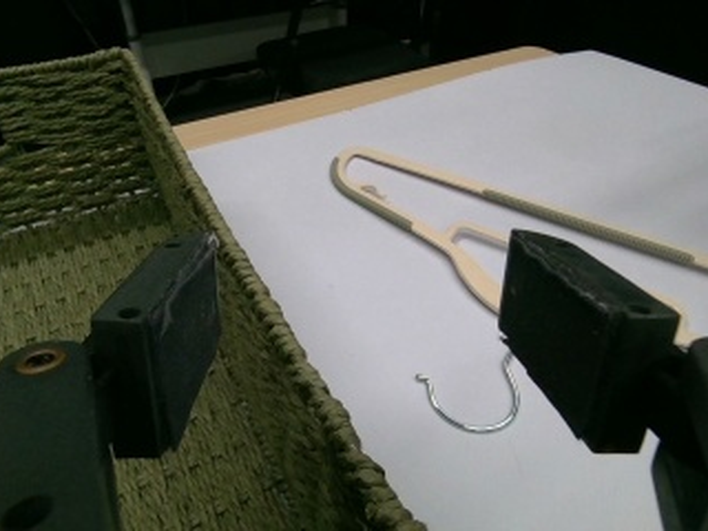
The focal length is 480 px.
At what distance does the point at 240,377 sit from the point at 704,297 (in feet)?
0.996

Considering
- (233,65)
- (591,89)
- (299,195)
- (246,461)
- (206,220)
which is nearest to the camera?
(206,220)

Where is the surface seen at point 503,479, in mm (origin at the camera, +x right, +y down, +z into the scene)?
(70, 101, 230)

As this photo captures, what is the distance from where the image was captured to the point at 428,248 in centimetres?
35.5

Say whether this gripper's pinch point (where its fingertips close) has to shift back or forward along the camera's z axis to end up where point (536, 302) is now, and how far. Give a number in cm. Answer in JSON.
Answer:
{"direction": "back", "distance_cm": 1.8}

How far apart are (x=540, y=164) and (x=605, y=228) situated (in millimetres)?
105

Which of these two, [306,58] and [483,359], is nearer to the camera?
[483,359]

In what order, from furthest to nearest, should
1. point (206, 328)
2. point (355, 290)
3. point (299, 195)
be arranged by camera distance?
1. point (299, 195)
2. point (355, 290)
3. point (206, 328)

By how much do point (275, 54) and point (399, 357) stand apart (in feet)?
3.890

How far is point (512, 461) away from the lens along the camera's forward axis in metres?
0.237

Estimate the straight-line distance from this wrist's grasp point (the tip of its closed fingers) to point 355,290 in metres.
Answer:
0.208

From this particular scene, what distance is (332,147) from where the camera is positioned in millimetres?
464

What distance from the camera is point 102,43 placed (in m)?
1.684

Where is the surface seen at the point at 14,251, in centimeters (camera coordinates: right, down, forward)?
(-24.2, -1.0, 32.8)

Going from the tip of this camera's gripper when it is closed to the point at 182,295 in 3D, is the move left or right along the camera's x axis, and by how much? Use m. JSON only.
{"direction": "left", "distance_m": 0.035}

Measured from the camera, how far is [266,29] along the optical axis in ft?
6.474

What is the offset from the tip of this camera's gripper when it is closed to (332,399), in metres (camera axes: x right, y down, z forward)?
(-0.010, 0.032, 0.009)

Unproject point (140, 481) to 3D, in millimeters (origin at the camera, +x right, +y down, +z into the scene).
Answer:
(-98, 99, 214)

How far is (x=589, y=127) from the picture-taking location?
0.507 meters

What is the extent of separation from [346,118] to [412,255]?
22.6 cm

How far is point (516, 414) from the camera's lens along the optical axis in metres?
0.256

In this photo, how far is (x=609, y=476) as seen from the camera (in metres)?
0.233

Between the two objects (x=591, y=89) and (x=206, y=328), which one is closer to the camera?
(x=206, y=328)

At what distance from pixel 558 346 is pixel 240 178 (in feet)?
1.214

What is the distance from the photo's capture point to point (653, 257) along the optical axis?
13.90 inches
